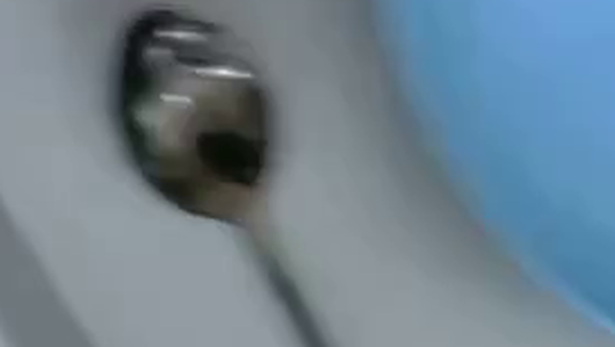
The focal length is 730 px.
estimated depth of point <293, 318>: 19.8 cm
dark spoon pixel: <194, 113>
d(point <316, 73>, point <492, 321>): 8.4 cm
